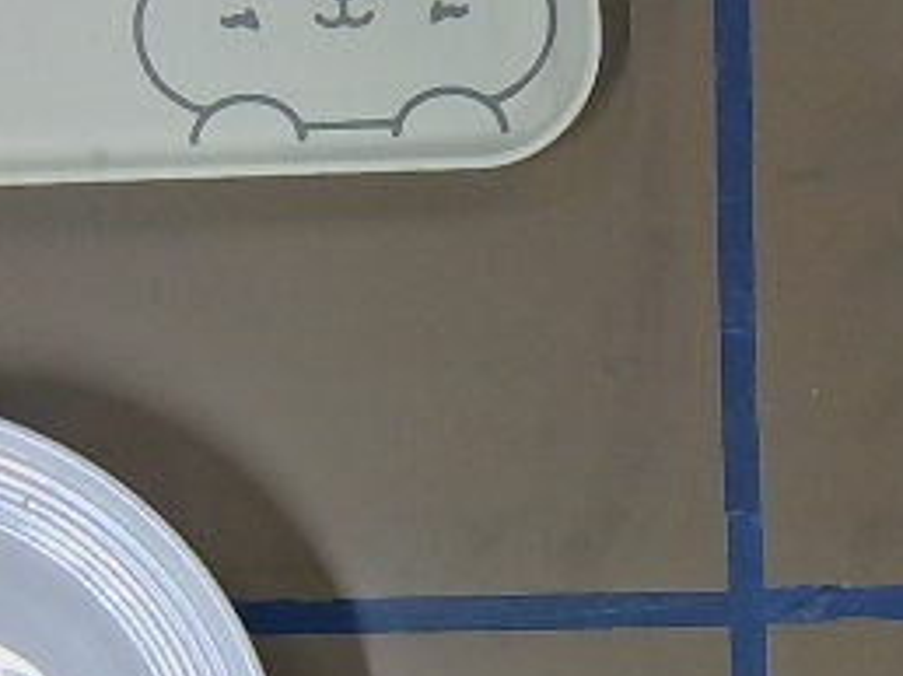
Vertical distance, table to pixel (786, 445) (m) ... 0.000
